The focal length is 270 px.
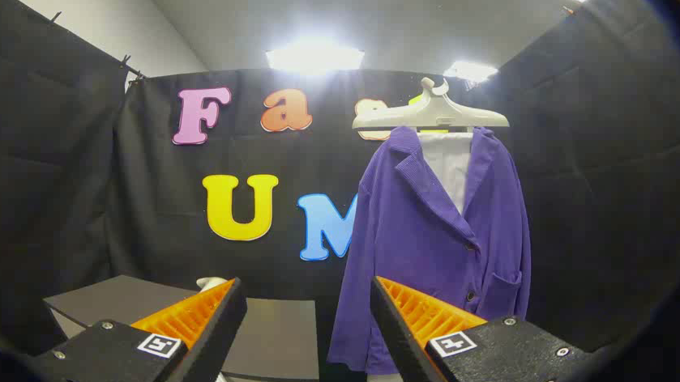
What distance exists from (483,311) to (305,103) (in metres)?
1.15

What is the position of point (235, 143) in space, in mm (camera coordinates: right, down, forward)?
(-457, -236, 1084)

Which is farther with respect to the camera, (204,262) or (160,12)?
(160,12)

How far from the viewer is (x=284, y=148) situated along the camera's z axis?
113.0cm

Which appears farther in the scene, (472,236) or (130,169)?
(130,169)

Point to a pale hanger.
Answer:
(429, 113)

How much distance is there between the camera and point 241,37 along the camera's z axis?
212.6cm

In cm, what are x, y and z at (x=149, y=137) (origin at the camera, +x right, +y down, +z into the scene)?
(-80.9, -25.2, 90.3)

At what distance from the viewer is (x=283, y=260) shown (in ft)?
3.46

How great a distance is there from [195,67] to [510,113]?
114.14 inches

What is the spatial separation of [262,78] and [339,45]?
71.03 inches

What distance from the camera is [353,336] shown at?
1.494 feet

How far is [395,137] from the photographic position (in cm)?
52.5

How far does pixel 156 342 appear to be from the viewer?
62 millimetres

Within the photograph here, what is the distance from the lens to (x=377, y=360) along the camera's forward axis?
426mm

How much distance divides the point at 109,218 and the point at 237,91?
89.2 cm

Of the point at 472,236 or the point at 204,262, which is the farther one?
the point at 204,262

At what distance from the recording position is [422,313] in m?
0.11
